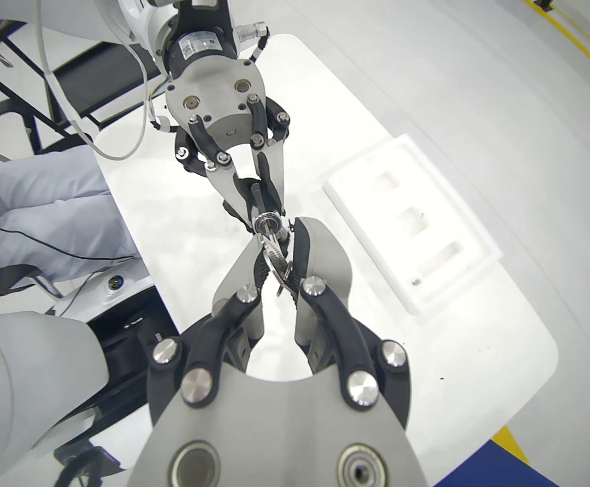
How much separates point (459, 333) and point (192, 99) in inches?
21.47

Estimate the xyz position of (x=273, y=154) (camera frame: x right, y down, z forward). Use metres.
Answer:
(-0.010, -0.057, 0.155)

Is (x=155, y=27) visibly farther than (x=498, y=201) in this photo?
No

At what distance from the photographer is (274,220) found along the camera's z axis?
0.480ft

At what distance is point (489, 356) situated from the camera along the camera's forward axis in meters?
0.386

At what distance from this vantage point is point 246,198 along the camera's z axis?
0.516 feet

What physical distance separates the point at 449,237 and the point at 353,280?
20.1cm

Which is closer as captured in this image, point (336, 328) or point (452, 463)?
point (336, 328)

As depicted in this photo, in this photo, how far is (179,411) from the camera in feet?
0.178

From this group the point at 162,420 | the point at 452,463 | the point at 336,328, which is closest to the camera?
the point at 162,420

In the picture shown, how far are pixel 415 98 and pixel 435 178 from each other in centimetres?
121.5

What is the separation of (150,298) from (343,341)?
0.817m

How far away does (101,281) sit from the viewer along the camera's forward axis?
686 millimetres

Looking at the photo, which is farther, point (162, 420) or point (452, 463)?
point (452, 463)

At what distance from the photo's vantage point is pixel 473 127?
3.984ft

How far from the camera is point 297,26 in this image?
4.881 feet

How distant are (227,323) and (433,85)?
183.2 centimetres

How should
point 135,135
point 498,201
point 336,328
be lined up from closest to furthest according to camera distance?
point 336,328 < point 135,135 < point 498,201

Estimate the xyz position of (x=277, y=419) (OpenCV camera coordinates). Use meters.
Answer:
(-0.002, 0.046, 0.053)

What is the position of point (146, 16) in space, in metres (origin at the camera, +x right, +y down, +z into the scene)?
(-0.114, -0.179, 0.162)

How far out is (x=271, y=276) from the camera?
0.435 metres

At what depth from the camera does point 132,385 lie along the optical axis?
65.5cm

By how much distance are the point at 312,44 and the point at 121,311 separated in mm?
1856
